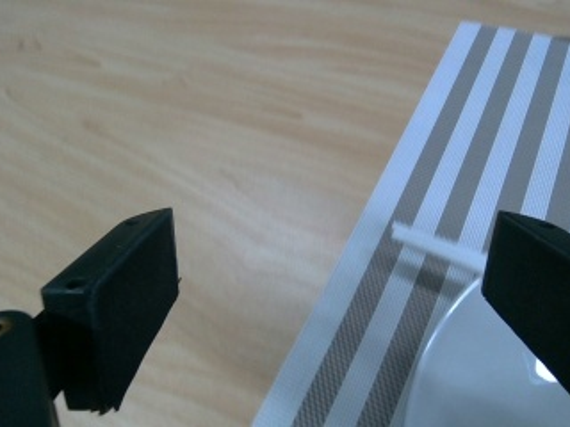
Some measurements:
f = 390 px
* **the thin white stick near <435, 242> depth (centimetres):** 16
* **lens-to-surface at <446, 47> distance (centimetres):** 26
* **the surface at <390, 194>-to-surface at <148, 155> depth gap (centimetres):** 4
